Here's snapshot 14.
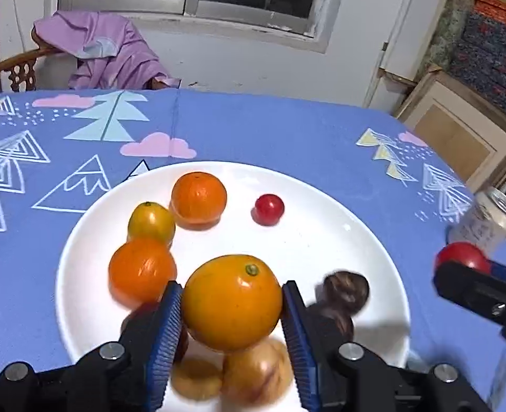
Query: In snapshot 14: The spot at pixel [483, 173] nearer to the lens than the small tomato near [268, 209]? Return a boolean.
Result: False
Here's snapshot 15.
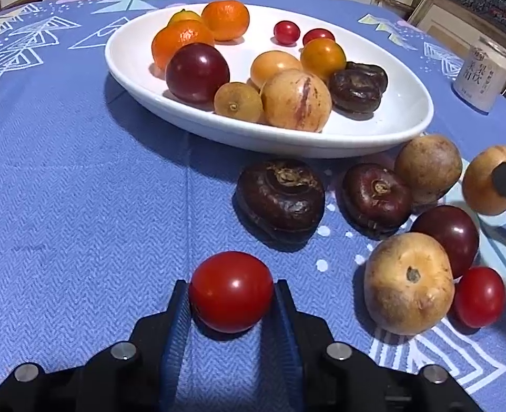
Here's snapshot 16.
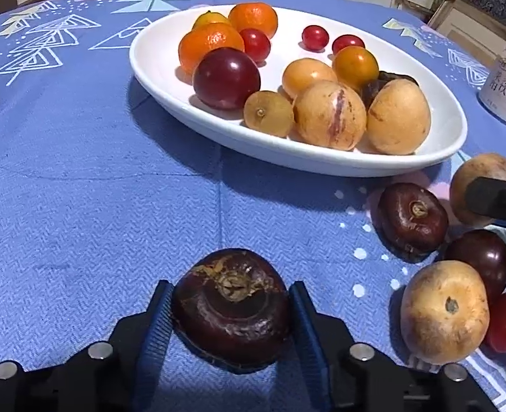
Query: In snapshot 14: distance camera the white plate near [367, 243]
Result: 0.280 meters
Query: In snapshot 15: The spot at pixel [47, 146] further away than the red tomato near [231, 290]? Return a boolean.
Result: True
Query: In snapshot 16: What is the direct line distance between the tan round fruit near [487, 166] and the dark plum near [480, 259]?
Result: 0.050 meters
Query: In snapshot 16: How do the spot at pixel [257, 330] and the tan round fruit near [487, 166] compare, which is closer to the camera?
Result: The spot at pixel [257, 330]
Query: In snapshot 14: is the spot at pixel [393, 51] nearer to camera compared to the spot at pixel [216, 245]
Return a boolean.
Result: False
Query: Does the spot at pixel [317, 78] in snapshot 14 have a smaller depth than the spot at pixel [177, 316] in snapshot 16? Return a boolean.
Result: False
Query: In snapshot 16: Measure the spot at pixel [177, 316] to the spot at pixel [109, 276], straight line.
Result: 0.039 meters
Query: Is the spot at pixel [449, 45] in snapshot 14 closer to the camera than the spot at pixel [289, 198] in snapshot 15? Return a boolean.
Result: False
